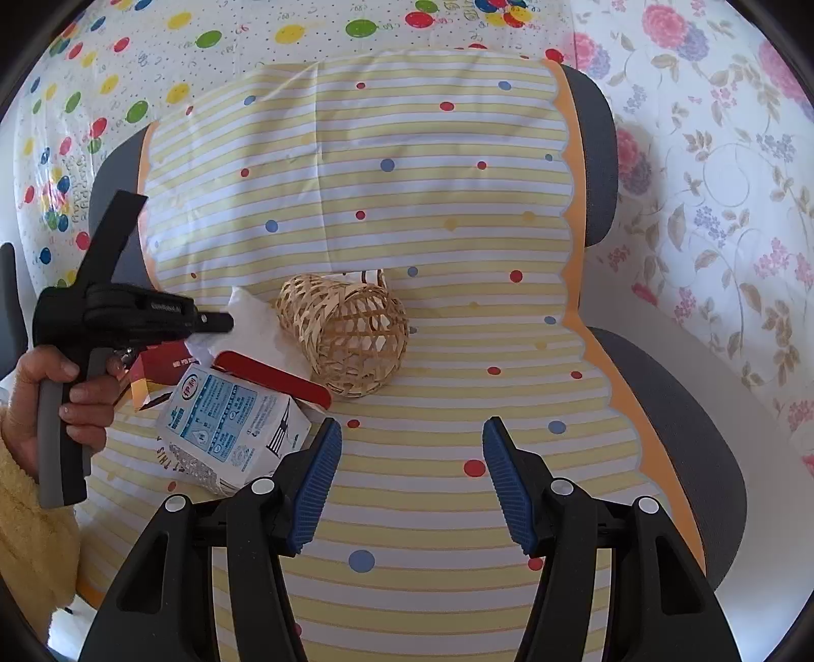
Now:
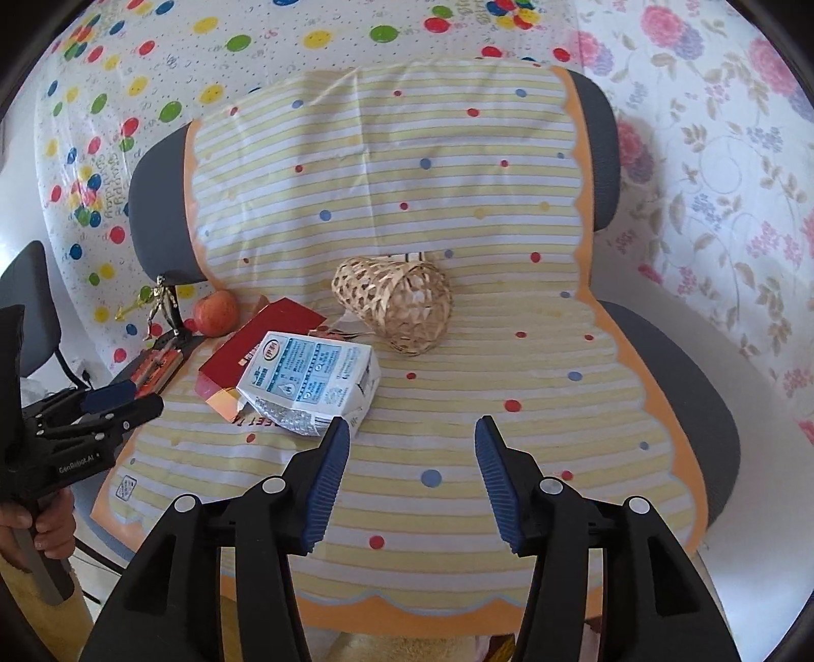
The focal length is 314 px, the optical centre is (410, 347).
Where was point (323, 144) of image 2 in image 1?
[273, 144]
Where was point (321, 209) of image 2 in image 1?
[268, 219]
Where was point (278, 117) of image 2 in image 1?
[229, 116]
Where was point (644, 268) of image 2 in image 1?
[638, 287]
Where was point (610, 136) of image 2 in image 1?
[607, 137]
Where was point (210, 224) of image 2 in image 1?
[159, 234]
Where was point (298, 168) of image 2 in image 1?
[244, 172]
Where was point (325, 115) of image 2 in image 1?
[278, 112]
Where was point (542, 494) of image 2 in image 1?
on the gripper
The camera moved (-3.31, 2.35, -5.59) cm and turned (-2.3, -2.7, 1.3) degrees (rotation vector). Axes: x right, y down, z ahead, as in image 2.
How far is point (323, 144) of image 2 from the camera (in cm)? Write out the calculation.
In image 1: (273, 144)
Lens distortion: too large to triangulate
Depth: about 31.2 cm
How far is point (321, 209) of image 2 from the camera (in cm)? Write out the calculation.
In image 1: (268, 219)
Lens distortion: too large to triangulate
Depth: about 34.9 cm
